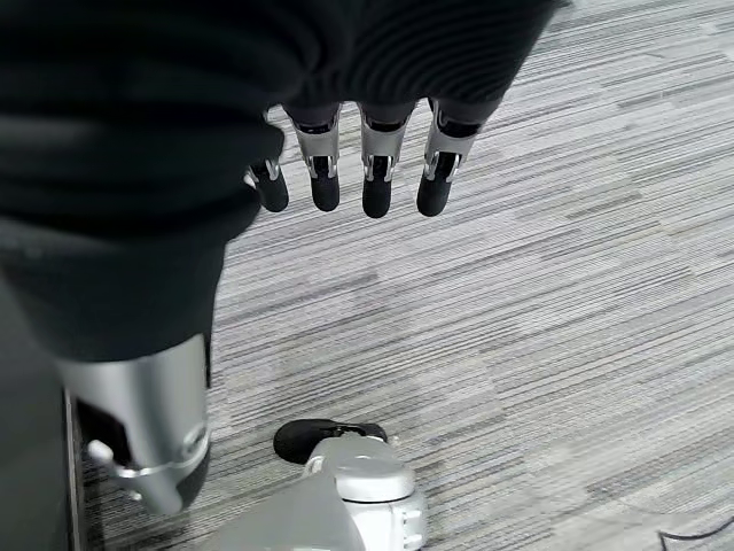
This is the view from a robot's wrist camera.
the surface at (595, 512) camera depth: 21.7 inches
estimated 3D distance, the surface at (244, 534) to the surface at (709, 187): 39.6 inches
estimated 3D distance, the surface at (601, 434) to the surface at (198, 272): 28.1 inches
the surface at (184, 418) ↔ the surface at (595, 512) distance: 27.4 inches
